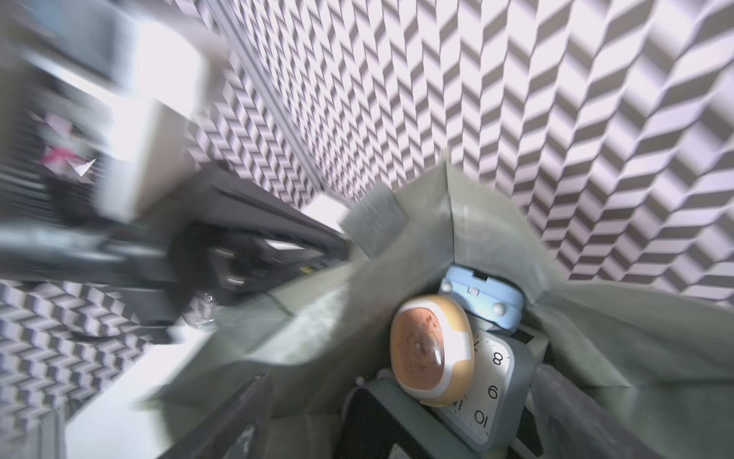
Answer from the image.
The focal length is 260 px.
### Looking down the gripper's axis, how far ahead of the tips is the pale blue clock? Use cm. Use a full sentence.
Along the tool axis, the pale blue clock sits beyond the tool tip by 9.4 centimeters.

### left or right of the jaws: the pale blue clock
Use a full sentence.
For alignment with the pale blue clock, the direction of travel is right.

